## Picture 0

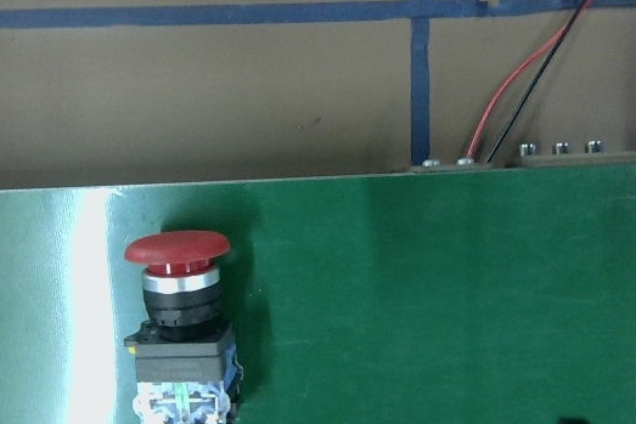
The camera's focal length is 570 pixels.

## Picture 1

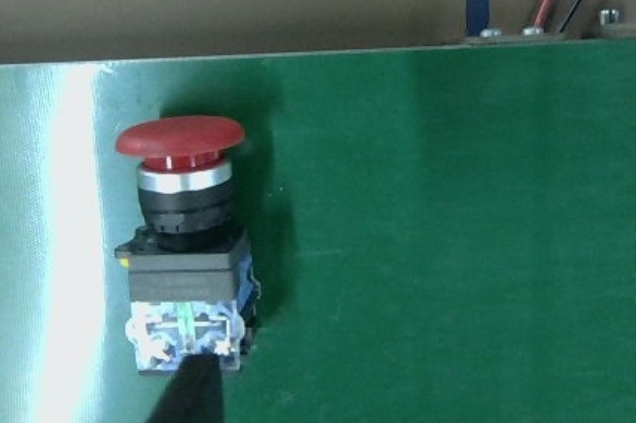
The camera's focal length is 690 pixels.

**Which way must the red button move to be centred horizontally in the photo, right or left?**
right

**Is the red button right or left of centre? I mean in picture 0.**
left

